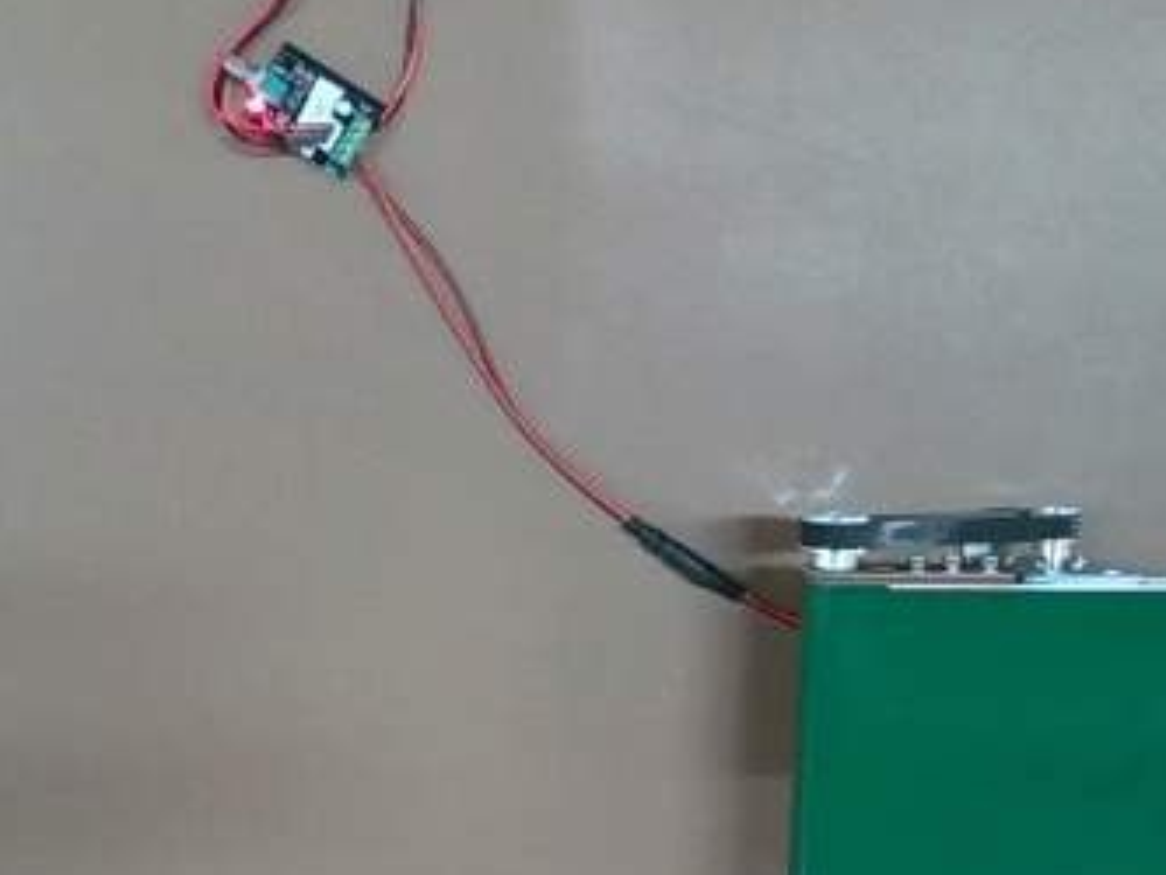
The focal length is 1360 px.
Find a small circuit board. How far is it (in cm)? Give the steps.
Location: (323, 113)
Edge pixels: (257, 75), (366, 145)
Span in the image = sqrt((366 - 257)**2 + (145 - 75)**2) = 130 px
Actual span ~ 5.2 cm
Depth = focal length * actual span / span in the image = 1360 * 5.2 / 130 = 54.4 cm
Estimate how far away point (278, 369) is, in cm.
58.1
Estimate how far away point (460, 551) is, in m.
0.596
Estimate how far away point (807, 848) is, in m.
0.552
